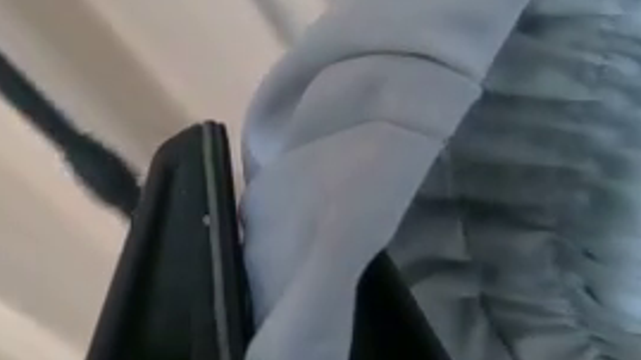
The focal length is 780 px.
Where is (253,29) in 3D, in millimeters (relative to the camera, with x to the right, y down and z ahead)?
(-65, -146, 753)

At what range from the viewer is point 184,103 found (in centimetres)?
78.2

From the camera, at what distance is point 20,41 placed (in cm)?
64.1

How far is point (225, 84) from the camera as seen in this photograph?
0.79 metres

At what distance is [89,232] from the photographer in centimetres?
85.0

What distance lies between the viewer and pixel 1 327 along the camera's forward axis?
0.89 meters

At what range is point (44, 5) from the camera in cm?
63.3

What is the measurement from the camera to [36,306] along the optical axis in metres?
0.89

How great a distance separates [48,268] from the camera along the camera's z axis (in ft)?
2.81

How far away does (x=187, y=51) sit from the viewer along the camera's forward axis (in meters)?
0.74
